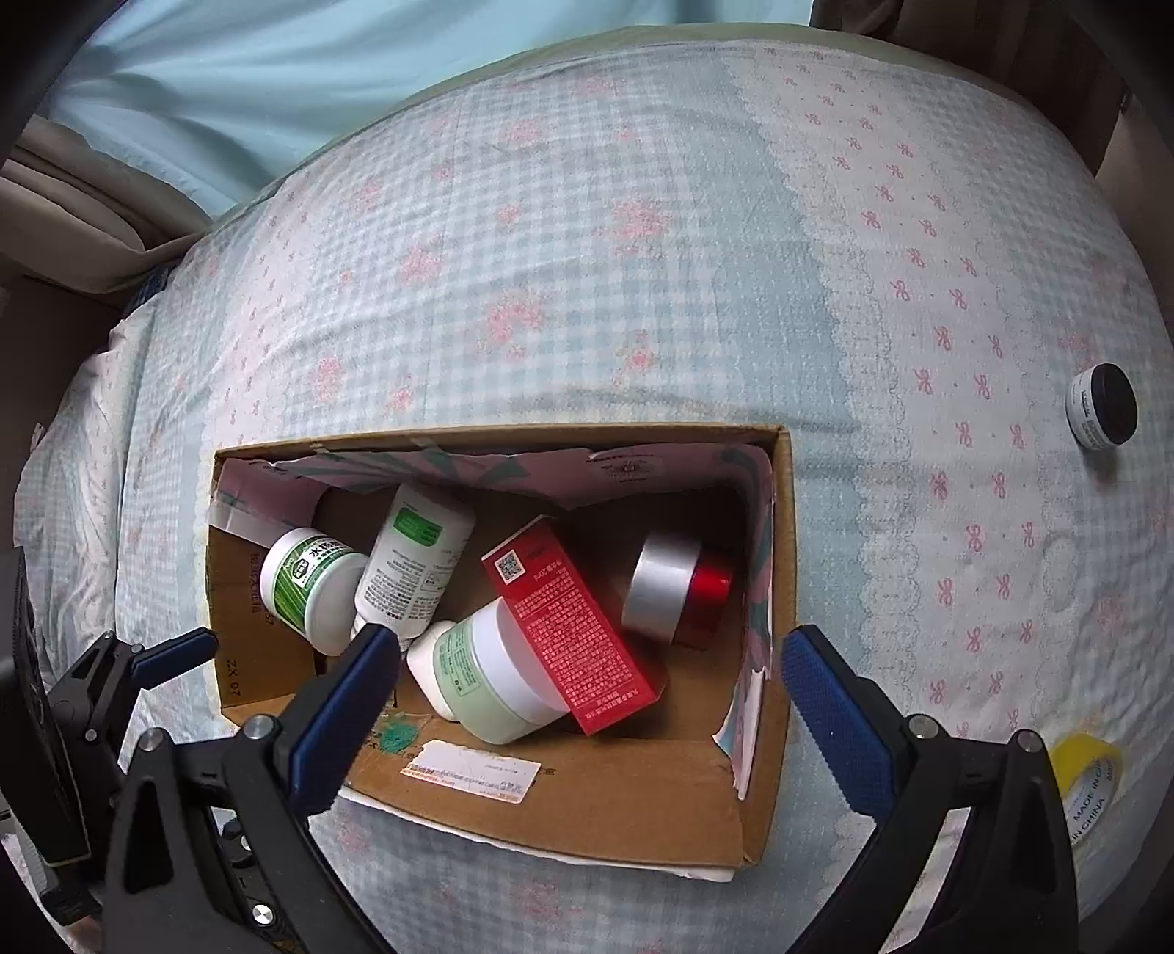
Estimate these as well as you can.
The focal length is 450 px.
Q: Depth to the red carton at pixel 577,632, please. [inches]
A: 7.9 inches.
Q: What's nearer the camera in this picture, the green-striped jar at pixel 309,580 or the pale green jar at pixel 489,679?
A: The pale green jar.
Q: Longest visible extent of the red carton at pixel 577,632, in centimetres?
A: 10.2 centimetres.
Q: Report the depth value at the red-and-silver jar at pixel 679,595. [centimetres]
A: 18.1 centimetres.
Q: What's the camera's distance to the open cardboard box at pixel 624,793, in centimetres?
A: 17.2 centimetres.
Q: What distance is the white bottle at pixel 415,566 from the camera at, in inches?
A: 9.0 inches.
